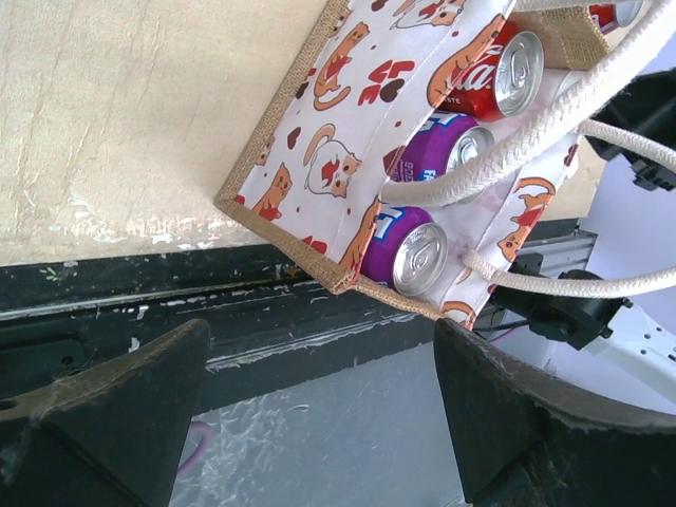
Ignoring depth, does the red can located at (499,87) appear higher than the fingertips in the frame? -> Yes.
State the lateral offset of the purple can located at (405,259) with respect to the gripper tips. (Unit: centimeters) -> Just about 5.0 centimeters right.
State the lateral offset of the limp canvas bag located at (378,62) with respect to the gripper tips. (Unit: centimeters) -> Just about 2.9 centimeters right.
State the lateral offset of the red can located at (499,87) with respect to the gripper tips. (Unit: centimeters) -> Just about 11.1 centimeters right.
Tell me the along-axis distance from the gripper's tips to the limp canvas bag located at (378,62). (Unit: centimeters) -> About 15.6 centimeters, forward only.
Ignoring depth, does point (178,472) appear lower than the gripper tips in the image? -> Yes.
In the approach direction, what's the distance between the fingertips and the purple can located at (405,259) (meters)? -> 0.101 meters more.
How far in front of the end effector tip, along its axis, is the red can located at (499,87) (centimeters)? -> Still 17.9 centimeters.
